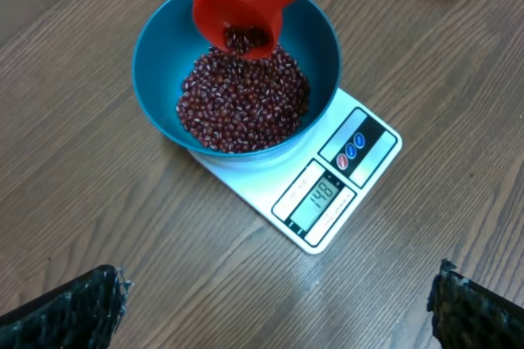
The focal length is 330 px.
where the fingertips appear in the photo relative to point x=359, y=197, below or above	Below
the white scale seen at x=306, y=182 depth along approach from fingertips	20.5 cm
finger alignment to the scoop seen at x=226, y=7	Left: 3.7 cm, up: 7.4 cm
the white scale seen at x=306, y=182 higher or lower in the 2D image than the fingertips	Higher
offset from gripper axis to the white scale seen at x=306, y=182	Right: 2.5 cm, down: 7.6 cm
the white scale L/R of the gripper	Right
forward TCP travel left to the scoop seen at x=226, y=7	18.0 cm
